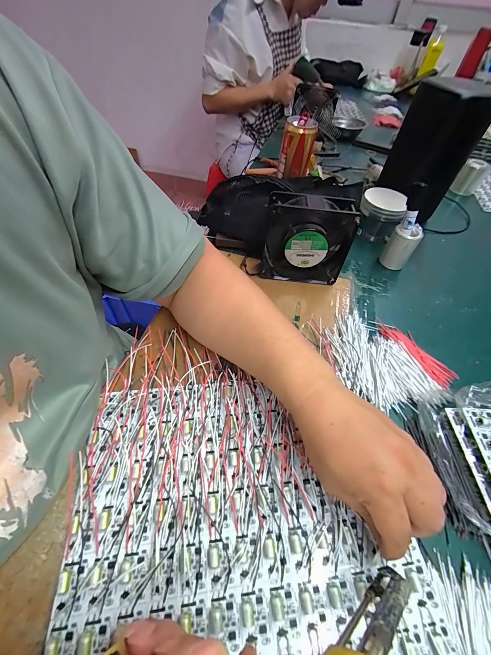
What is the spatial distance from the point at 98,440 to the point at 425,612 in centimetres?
30.9

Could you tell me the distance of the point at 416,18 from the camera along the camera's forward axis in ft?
3.21

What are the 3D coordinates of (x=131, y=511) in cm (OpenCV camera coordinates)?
(-9.6, 15.6, 23.3)

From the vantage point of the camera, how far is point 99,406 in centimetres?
28.9

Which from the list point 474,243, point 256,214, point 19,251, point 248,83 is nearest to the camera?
point 19,251

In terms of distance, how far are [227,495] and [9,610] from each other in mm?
173

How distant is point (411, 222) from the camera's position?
16.41 inches

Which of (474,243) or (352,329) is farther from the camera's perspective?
(474,243)

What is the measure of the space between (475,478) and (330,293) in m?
0.27

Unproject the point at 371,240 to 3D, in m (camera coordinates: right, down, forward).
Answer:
(0.236, -0.164, 0.516)

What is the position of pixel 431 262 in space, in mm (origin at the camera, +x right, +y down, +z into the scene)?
(339, -118, 499)

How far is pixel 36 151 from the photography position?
6.79 inches

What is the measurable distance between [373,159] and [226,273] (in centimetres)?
68.8

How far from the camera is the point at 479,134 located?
1.458 feet

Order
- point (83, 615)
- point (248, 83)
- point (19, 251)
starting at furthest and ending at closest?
point (248, 83) > point (83, 615) > point (19, 251)

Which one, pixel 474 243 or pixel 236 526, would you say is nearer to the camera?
pixel 236 526

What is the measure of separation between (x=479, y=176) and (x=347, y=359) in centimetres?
60.1

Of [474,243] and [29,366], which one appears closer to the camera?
[29,366]

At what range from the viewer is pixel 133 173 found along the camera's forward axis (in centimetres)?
24.1

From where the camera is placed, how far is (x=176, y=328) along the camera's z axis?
353 millimetres

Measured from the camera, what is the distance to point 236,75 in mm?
924

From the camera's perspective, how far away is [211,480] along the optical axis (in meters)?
0.26

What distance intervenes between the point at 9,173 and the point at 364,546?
1.234ft
